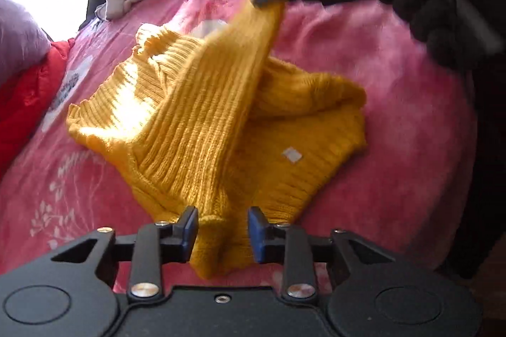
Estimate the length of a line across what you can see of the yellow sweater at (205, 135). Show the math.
Real size ≈ 17.0 cm
Edge pixels: (136, 199), (285, 62)
Size in pixels = √((285 - 136)² + (199 - 62)²) = 202 px
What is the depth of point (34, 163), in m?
0.39
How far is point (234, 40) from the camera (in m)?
0.22
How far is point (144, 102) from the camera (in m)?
0.30
